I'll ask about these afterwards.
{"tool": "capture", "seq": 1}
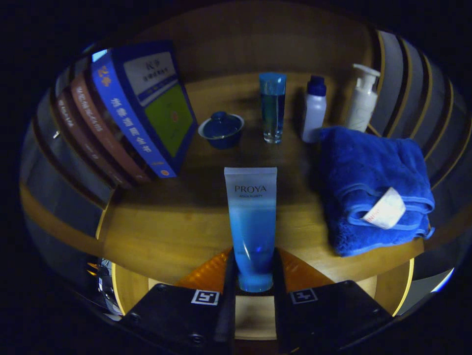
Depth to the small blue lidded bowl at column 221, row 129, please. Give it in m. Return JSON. {"estimate_m": 0.259}
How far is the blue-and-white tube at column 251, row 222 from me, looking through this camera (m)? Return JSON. {"estimate_m": 0.110}
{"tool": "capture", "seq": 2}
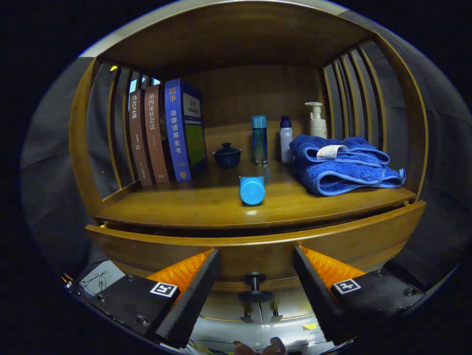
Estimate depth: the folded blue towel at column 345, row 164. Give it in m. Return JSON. {"estimate_m": 0.204}
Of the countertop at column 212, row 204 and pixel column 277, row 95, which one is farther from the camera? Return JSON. {"estimate": "pixel column 277, row 95"}
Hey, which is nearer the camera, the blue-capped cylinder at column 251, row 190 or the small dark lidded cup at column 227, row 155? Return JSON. {"estimate": "blue-capped cylinder"}
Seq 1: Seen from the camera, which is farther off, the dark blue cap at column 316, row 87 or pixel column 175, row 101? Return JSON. {"estimate": "pixel column 175, row 101"}
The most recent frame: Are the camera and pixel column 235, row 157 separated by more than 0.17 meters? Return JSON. {"estimate": true}
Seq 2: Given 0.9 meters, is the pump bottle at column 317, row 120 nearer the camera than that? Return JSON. {"estimate": true}
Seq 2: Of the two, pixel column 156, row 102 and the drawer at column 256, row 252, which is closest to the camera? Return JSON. {"estimate": "drawer at column 256, row 252"}
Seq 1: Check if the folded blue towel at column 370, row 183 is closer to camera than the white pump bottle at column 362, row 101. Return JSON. {"estimate": true}
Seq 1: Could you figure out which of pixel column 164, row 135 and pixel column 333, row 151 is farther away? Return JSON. {"estimate": "pixel column 164, row 135"}
